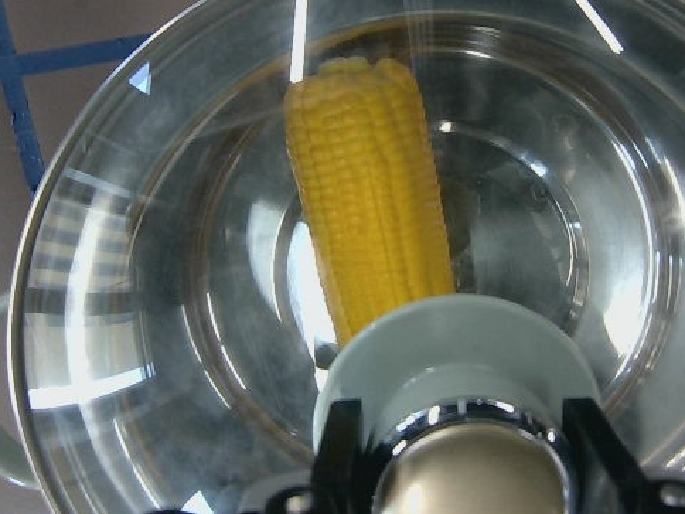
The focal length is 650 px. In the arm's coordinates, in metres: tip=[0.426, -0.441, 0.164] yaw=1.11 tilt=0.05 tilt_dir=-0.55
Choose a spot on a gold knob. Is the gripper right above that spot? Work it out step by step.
Gold knob: pixel (476, 483)
Where the gripper would land: (463, 434)
Gap right in the image ≈ 0.000 m
Gap up in the image ≈ 0.006 m, after correcting for the viewing angle (in raw pixels, the point is below the landing spot)
Image right, in the arm's axes = (cos(yaw), sin(yaw)) = (cos(1.11), sin(1.11)) = (0.445, 0.896)
Image up, in the arm's axes = (-sin(yaw), cos(yaw)) = (-0.896, 0.445)
Move = gap right × image right + gap up × image up = 0.000 × (0.445, 0.896) + 0.006 × (-0.896, 0.445) = (-0.005, 0.003) m
Target = tip + move = (0.426, -0.441) + (-0.005, 0.003) = (0.421, -0.438) m
Length of the move = √((-0.005)² + 0.003²) = 0.006 m
Lined up (within 0.02 m)? 0.006 < 0.02, so yes
